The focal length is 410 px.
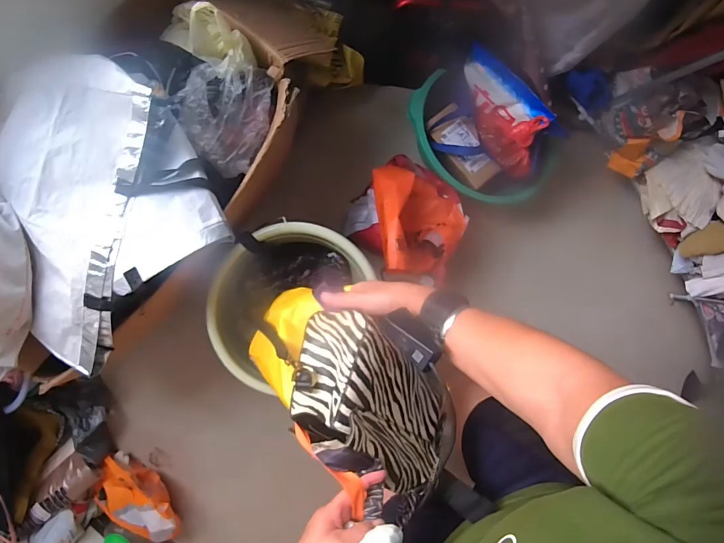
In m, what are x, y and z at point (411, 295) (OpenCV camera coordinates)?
(0.056, 0.027, 0.463)

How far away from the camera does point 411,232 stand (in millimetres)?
1011

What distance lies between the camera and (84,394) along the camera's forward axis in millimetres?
987

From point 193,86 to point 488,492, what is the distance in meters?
0.745

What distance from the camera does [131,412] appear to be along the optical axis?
1.051m

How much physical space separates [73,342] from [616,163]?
1394 mm

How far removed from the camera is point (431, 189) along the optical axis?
984mm

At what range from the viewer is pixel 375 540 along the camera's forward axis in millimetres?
313

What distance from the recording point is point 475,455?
58.5 centimetres

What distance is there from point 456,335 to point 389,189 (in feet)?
1.780

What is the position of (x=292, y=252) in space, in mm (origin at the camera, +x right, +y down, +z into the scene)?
(-144, -40, 850)

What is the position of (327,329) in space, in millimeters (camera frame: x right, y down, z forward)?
(-41, 70, 493)

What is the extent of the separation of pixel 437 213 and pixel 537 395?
2.336ft

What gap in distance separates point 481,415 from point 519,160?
59.7 centimetres

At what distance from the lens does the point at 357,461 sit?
0.407m

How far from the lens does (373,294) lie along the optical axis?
1.588 feet

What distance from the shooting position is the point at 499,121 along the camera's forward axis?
894 mm

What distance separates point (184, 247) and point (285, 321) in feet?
0.586
